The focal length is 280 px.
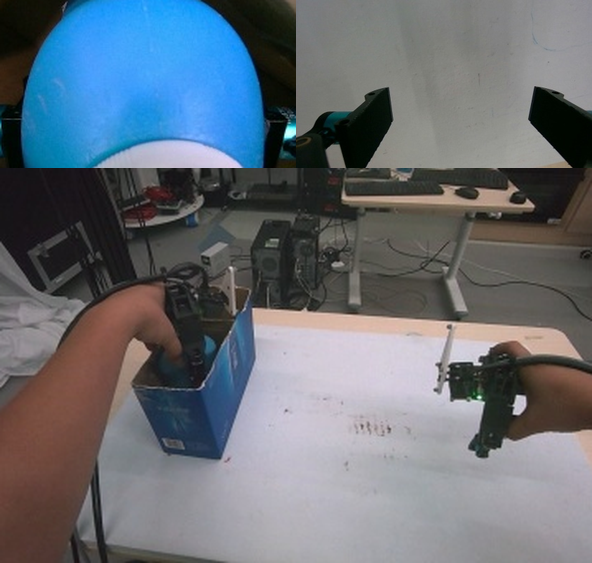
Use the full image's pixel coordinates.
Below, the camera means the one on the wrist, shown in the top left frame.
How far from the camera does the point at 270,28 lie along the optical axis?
0.08 meters

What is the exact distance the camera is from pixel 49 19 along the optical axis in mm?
202

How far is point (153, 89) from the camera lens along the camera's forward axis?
0.221 feet

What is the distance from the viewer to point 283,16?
0.06 metres

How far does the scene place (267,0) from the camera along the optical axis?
6.4 cm

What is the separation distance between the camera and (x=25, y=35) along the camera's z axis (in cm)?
20.2
